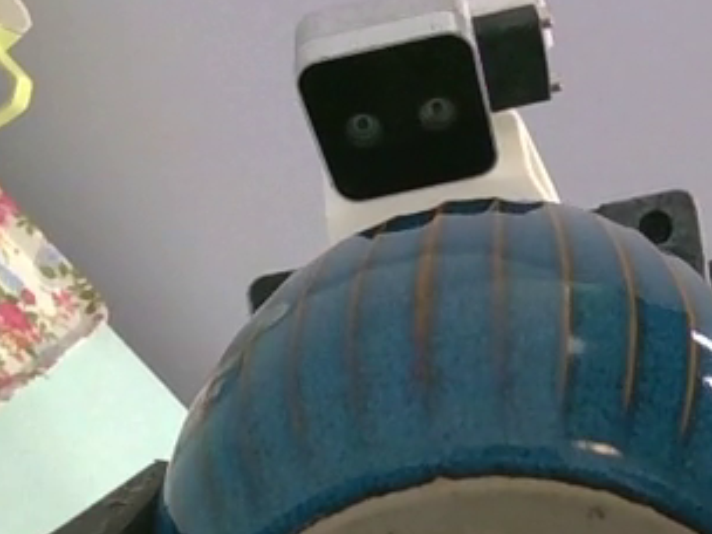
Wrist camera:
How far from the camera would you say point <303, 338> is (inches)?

4.5 in

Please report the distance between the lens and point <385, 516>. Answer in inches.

3.8 in

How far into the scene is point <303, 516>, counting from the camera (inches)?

3.9 in

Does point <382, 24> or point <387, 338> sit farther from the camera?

point <382, 24>

